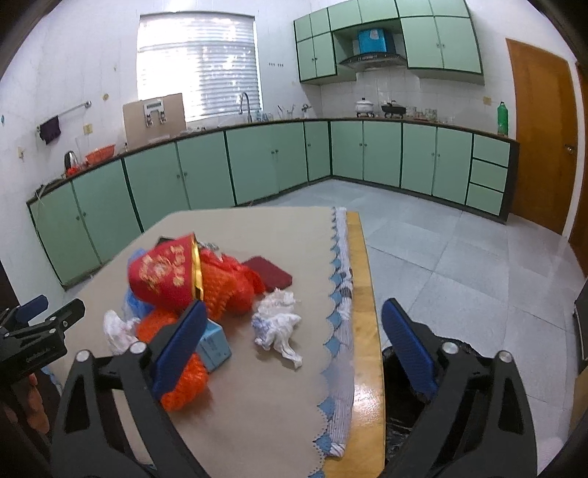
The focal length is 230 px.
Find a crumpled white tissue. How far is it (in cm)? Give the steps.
Pixel: (278, 322)
Opposite edges: (254, 329), (295, 328)
Span in the image = √((295 − 254)² + (329 − 328)²) = 41 px
True span ≈ 4.1 cm
Depth = focal length × true span / span in the image = 230 × 4.1 / 41 = 23.0 cm
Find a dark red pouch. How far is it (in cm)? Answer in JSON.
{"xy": [270, 276], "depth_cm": 31.6}
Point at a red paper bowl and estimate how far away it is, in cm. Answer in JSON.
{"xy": [164, 274], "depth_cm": 19.6}
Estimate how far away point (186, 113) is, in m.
1.77
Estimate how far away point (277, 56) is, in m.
2.14
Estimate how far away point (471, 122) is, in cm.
158.1
